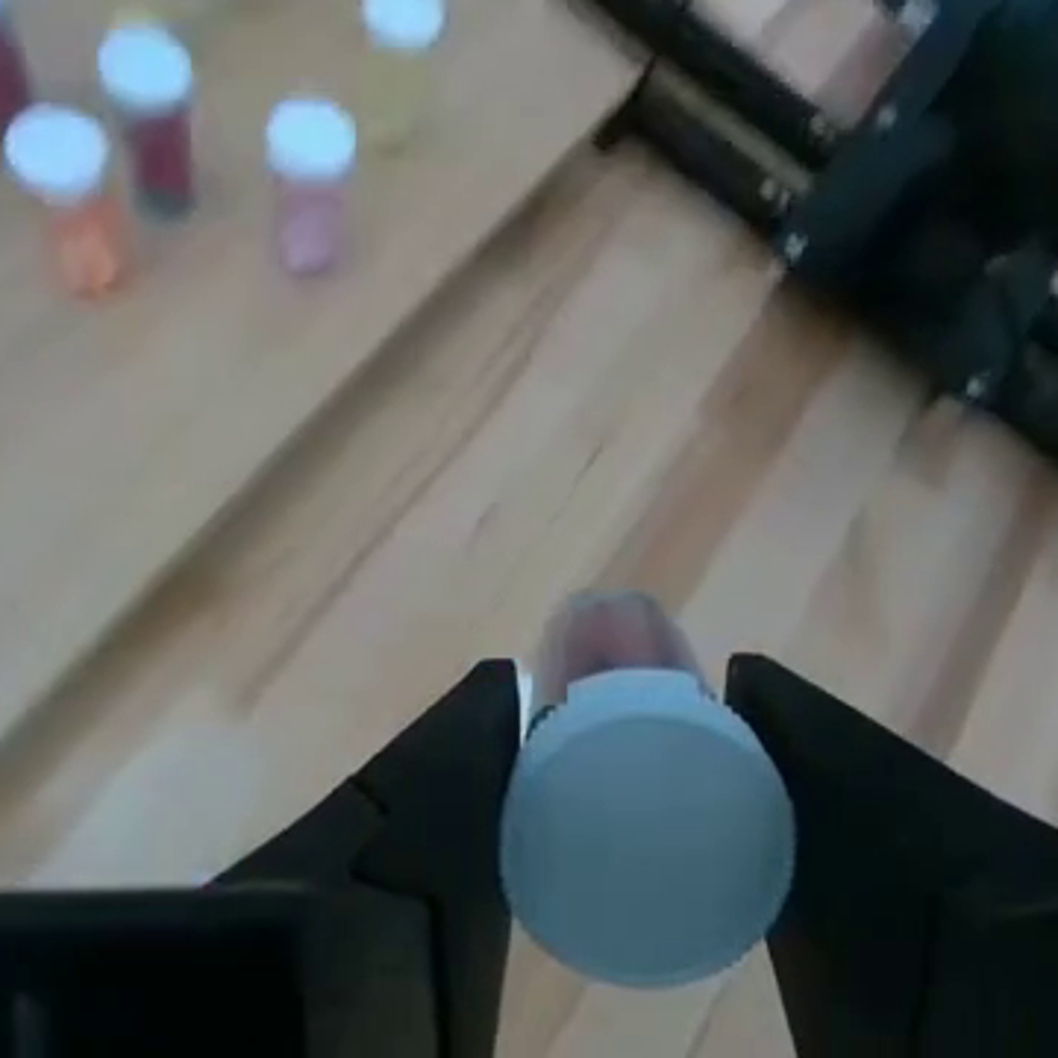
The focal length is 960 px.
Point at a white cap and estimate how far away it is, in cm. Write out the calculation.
Pixel: (648, 818)
Edge pixels: (648, 671), (648, 985)
Apparent span = 985 - 671 = 314 px
Actual span ≈ 2.7 cm
Depth = focal length × actual span / apparent span = 960 × 2.7 / 314 = 8.3 cm
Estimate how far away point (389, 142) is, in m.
0.367
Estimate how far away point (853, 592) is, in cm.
41.7
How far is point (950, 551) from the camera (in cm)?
43.7
